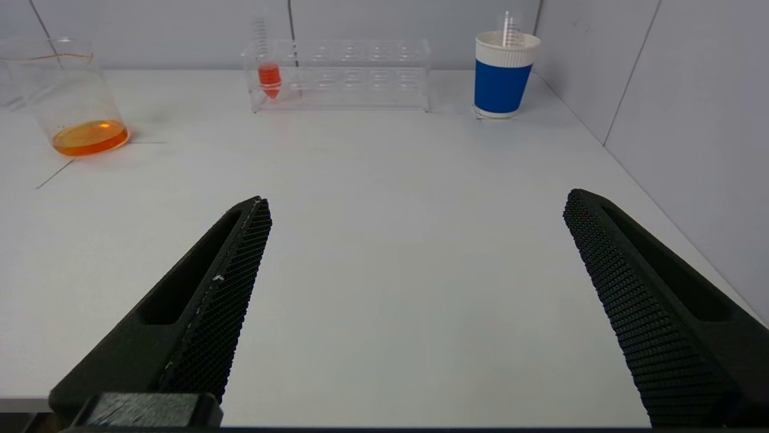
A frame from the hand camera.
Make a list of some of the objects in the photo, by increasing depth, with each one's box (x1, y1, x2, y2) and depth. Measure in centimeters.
- clear plastic cup: [0, 38, 129, 156]; 38.2 cm
- orange liquid: [52, 120, 129, 156]; 42.1 cm
- blue and white cup: [474, 31, 541, 118]; 45.9 cm
- clear plastic tube: [500, 11, 522, 47]; 49.3 cm
- clear plastic tube: [251, 7, 282, 99]; 50.3 cm
- orange liquid: [258, 62, 281, 99]; 50.4 cm
- clear test tube rack: [242, 39, 430, 112]; 54.0 cm

